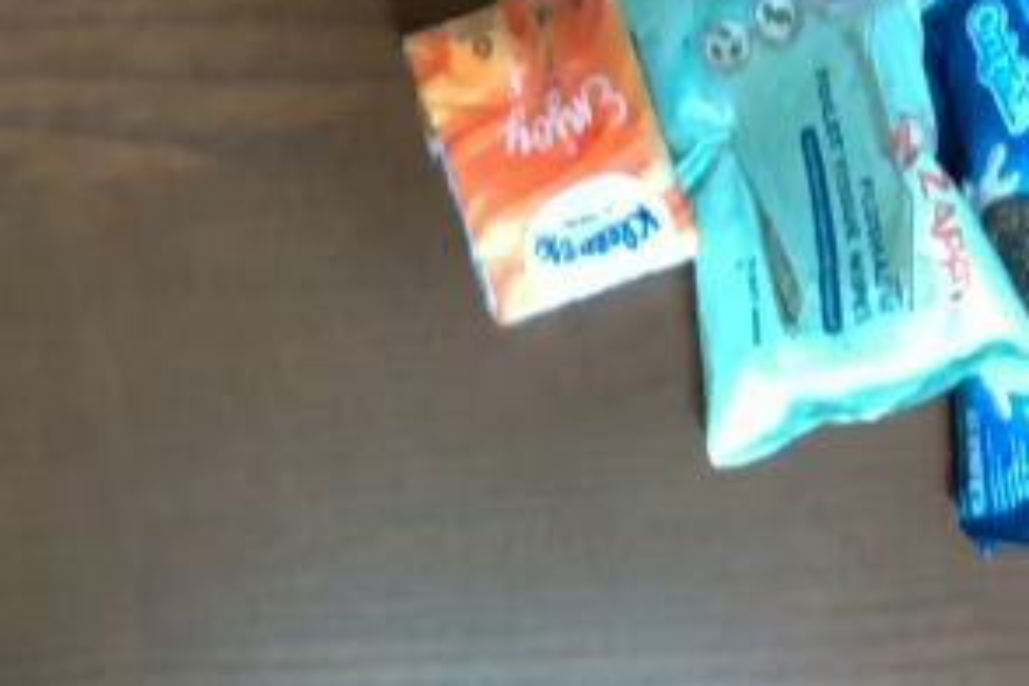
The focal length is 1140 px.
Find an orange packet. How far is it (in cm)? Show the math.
Pixel: (547, 138)
Edges: (500, 4), (600, 288)
Span in pixels = √((600 - 500)² + (288 - 4)²) = 301 px
Physical span ≈ 7.3 cm
Distance = focal length × physical span / span in pixels = 1140 × 7.3 / 301 = 27.6 cm
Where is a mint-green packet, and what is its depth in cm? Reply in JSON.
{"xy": [855, 295], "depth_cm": 25.8}
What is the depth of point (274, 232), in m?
0.31
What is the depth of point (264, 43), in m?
0.31
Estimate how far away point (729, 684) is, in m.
0.30
